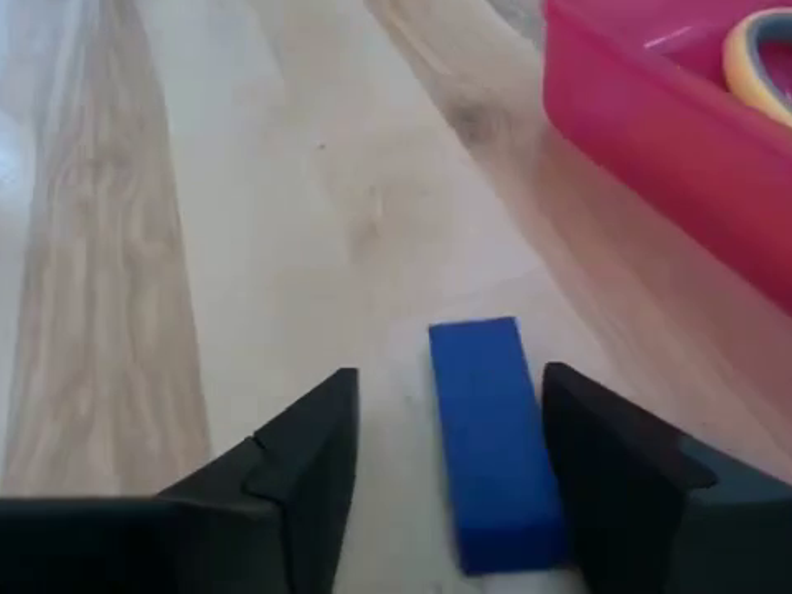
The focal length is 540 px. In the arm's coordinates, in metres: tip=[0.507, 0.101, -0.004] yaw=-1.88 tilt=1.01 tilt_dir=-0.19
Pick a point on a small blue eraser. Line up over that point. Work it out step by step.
Small blue eraser: at (489, 438)
Going straight down, the gripper lands at: (445, 390)
Error right in the image: about 0.009 m
Error up in the image: about -0.014 m
Image right, in the arm's axes = (cos(yaw), sin(yaw)) = (cos(-1.88), sin(-1.88)) = (-0.304, -0.953)
Image up, in the arm's axes = (-sin(yaw), cos(yaw)) = (0.953, -0.304)
Move = error right * image right + error up * image up = 0.009 * (-0.304, -0.953) + (-0.014) * (0.953, -0.304) = (-0.016, -0.004) m
Goal = tip + move = (0.507, 0.101) + (-0.016, -0.004) = (0.491, 0.097) m
Length of the move = sqrt((-0.016)^2 + (-0.004)^2) = 0.016 m
Already lined up (within 0.02 m)? 0.016 < 0.02, so yes
